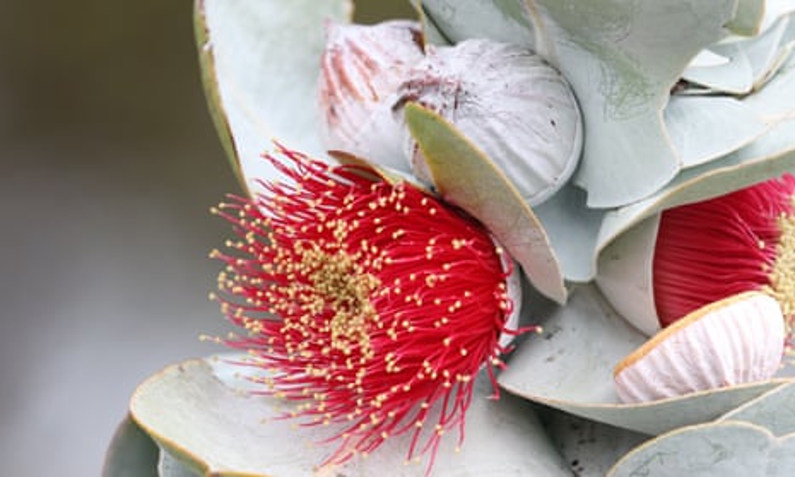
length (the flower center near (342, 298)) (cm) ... 2.8
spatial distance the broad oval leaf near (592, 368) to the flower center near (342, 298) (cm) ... 6.2
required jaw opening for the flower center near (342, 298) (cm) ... 1.7
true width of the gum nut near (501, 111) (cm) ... 4.2
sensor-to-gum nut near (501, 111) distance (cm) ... 41.9
